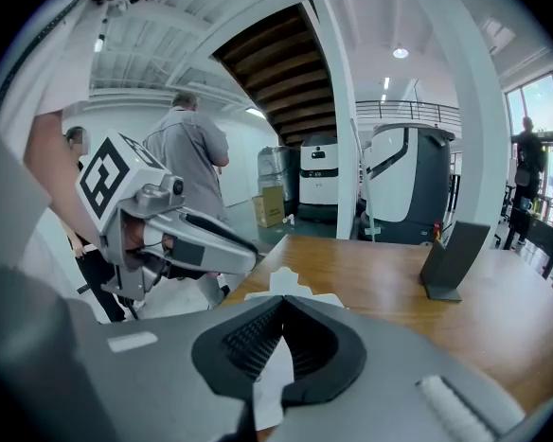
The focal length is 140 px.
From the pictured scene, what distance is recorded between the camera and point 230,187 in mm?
3643

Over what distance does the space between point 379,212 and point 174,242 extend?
133.0 cm

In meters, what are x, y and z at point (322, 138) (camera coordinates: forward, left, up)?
(1.500, -0.526, 0.969)

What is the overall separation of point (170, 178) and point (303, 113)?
2.603m

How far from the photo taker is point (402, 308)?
0.588 ft

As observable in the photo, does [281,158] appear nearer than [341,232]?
No

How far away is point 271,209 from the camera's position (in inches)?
71.95

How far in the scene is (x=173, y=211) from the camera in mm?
140

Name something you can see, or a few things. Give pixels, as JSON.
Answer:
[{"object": "wet wipe", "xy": [269, 384]}]

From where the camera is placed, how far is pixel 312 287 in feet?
0.914

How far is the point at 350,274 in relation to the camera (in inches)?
11.55

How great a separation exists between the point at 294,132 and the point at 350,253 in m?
2.775

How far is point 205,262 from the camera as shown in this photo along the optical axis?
0.128 m

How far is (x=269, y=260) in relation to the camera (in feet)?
1.277

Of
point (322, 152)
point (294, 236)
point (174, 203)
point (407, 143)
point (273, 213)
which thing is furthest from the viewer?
point (273, 213)

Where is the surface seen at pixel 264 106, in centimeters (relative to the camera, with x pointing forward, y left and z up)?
(209.5, 22.2, 196.7)

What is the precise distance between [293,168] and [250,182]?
93.15 inches

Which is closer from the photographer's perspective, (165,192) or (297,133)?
(165,192)
